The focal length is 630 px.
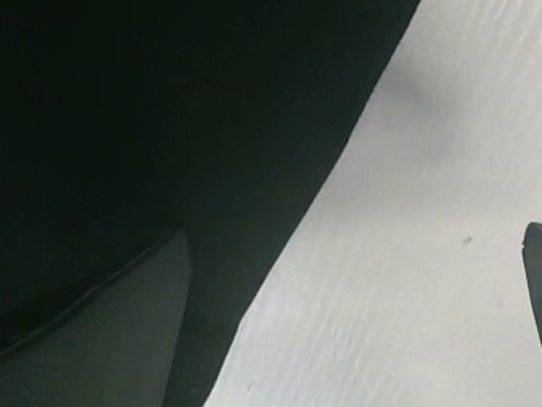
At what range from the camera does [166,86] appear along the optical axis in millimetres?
137

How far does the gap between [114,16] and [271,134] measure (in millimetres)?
43

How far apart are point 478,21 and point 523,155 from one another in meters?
0.047

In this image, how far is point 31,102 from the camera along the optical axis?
0.135m

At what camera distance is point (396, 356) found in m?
0.217

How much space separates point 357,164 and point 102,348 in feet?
0.281

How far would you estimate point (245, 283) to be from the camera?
0.182 metres

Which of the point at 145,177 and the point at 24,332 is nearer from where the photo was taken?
the point at 24,332

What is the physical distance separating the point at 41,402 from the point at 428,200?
0.121m

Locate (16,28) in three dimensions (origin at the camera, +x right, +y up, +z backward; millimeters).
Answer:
(-49, 34, -127)

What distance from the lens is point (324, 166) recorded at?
0.161 meters

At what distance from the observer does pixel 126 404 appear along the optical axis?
117 millimetres

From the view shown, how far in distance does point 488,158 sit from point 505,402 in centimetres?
12.3

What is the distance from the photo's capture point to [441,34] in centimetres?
14.9

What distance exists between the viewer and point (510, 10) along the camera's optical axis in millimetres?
148

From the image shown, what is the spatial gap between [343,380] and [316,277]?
0.167 ft

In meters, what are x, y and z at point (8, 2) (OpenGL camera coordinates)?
(-0.049, 0.038, -0.124)

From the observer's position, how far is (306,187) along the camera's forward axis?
16.4 centimetres

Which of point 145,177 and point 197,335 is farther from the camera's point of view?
point 197,335

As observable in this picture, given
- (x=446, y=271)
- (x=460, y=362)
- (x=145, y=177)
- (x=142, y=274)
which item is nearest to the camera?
(x=142, y=274)

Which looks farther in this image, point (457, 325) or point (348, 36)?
point (457, 325)

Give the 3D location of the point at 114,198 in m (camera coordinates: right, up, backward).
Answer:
(-0.035, 0.001, -0.149)

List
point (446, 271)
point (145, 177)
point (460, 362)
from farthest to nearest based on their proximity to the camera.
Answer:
point (460, 362)
point (446, 271)
point (145, 177)
